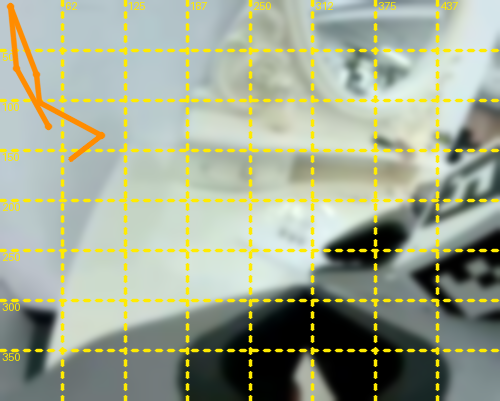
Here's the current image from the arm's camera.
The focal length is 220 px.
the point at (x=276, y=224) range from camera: 31.8 centimeters
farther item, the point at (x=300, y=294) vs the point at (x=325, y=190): the point at (x=325, y=190)
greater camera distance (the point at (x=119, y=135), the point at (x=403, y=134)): the point at (x=403, y=134)
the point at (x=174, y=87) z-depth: 39.0 centimeters
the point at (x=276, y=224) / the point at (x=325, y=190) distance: 16.1 centimeters
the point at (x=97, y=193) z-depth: 47.4 centimeters
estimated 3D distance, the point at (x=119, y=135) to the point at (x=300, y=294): 46.1 centimeters
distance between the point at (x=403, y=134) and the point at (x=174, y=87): 60.4 centimeters
